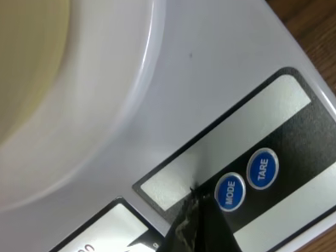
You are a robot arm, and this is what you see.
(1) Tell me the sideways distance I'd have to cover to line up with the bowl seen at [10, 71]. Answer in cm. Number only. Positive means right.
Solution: -5.7
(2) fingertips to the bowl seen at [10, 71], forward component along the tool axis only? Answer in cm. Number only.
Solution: 0.7
